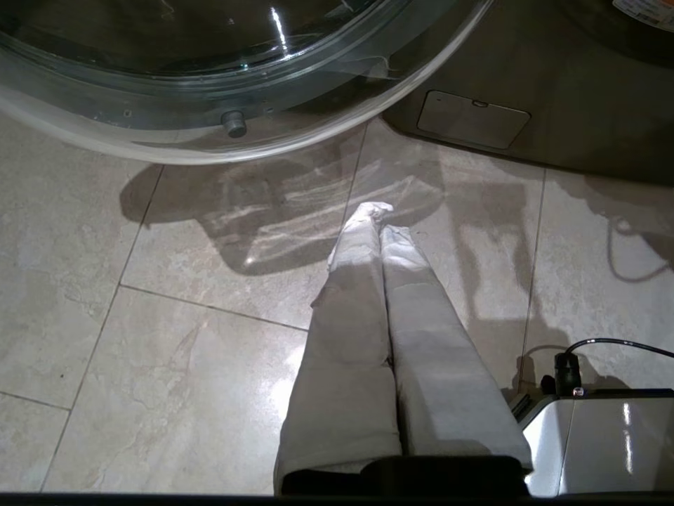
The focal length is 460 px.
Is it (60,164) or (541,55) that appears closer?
(541,55)

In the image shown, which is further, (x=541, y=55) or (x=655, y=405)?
(x=541, y=55)

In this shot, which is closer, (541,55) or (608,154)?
(541,55)

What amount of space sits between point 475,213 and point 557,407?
0.412 metres

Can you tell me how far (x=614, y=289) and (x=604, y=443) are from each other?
1.288 feet

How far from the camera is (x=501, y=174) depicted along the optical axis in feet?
2.762

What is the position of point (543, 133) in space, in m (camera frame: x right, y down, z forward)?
(0.338, -0.195, 0.751)

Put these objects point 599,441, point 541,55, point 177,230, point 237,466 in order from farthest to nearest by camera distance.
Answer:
1. point 177,230
2. point 237,466
3. point 541,55
4. point 599,441

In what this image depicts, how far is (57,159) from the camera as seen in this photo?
833 millimetres

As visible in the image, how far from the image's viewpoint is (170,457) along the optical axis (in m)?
0.698

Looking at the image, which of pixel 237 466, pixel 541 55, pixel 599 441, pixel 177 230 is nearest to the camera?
pixel 599 441

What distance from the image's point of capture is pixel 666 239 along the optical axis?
0.810 m

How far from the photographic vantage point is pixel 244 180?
829 millimetres

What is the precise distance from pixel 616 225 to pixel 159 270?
810 millimetres

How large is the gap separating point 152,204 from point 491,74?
0.596 m

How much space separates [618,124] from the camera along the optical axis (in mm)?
691

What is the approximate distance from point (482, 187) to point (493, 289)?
18.8cm

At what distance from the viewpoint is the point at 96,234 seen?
795 mm

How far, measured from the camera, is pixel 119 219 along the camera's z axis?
2.635 feet

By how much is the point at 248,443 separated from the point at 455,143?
2.047ft

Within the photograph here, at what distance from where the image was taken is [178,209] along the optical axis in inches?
31.93

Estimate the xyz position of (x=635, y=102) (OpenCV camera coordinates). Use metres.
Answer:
(0.420, -0.212, 0.644)

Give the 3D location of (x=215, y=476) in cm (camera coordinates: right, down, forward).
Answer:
(-18.7, 34.2, 69.2)
